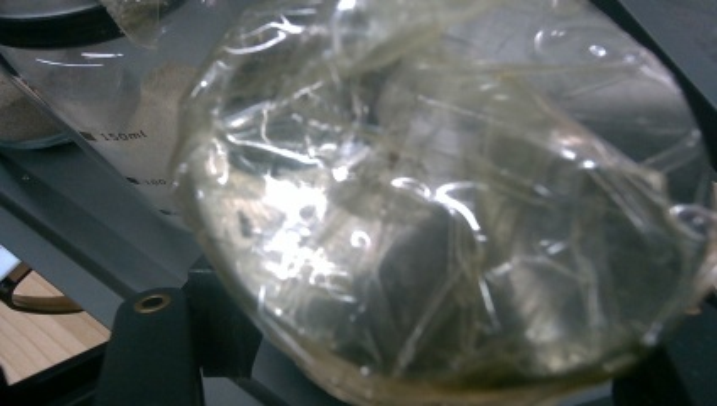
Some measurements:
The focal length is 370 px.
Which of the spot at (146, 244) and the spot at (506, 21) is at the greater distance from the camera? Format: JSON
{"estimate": "spot at (506, 21)"}
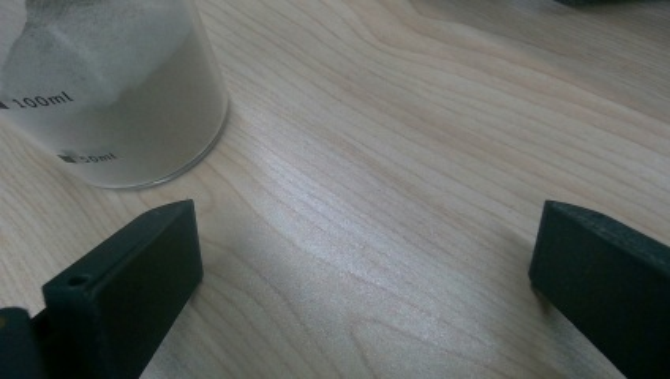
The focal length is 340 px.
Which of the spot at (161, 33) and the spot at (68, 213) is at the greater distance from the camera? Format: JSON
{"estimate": "spot at (68, 213)"}
